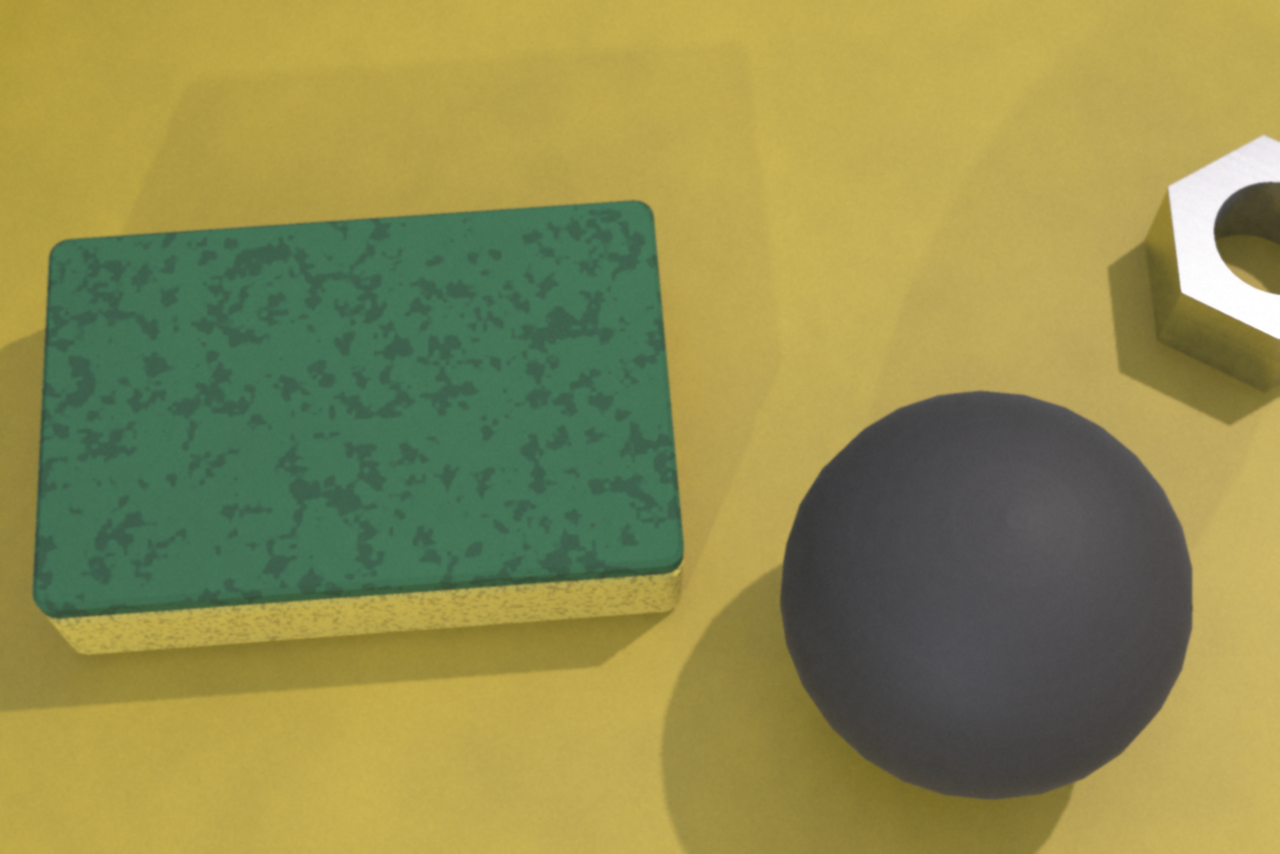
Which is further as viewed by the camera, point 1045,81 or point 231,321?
point 1045,81

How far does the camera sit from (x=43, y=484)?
0.347 m

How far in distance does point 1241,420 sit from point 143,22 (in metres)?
0.235

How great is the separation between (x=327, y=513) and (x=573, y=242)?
2.64 inches

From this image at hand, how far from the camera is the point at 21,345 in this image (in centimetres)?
38.8

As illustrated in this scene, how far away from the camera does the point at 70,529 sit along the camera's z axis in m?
0.344

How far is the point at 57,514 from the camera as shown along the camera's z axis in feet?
1.132

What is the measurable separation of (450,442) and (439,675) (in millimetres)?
43

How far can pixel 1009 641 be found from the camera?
0.979 ft

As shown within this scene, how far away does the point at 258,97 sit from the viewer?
0.411 metres

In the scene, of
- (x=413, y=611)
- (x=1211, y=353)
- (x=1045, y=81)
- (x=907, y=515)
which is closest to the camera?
(x=907, y=515)

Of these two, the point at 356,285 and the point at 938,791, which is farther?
the point at 356,285

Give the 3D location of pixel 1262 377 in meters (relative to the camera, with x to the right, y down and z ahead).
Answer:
(0.117, -0.009, 0.379)

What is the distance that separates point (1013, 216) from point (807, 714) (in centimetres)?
11.0

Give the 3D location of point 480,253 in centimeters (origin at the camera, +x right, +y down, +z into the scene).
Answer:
(-2.9, -3.1, 36.5)

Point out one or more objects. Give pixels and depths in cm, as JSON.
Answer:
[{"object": "sponge", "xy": [356, 428], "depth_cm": 35.1}]

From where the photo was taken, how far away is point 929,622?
0.301 meters

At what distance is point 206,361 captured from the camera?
0.357 metres
